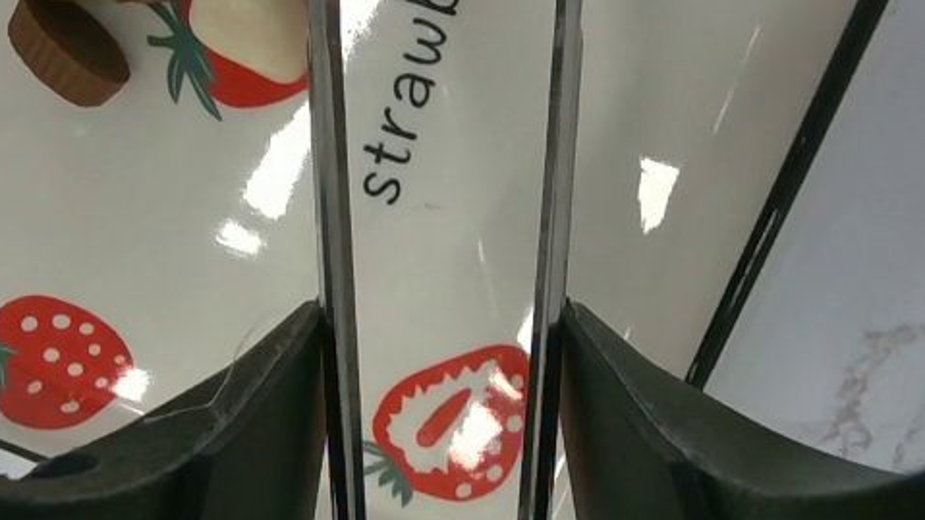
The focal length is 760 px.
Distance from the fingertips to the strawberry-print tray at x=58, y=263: 15.7 centimeters.
